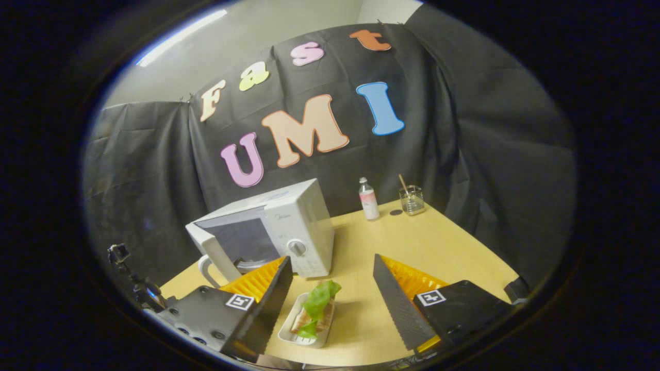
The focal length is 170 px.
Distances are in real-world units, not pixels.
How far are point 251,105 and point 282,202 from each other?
76.6 cm

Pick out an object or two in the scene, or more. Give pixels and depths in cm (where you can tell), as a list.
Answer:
- microwave (289, 226): 34.3 cm
- sandwich tray (286, 334)

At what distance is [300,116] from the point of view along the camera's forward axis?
0.696 metres

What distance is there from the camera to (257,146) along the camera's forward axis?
2.550 feet

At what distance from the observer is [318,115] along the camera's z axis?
68.4 centimetres

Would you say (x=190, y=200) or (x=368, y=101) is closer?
(x=368, y=101)

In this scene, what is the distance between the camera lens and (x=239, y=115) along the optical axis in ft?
2.476

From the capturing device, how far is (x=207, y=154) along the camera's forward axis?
860 mm

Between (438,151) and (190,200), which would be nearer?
(438,151)

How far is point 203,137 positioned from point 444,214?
1.637 metres

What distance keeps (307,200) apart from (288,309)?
0.318 metres

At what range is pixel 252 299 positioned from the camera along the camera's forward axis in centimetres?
6.4

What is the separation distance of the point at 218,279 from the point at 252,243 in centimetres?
24.1

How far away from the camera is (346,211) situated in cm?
80.3

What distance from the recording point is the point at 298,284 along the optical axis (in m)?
0.377

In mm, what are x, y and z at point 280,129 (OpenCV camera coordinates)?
(-247, -335, 725)

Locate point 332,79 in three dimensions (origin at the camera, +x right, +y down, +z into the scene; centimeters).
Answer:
(0.8, -60.6, 63.0)

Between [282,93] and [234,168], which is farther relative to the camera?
[234,168]
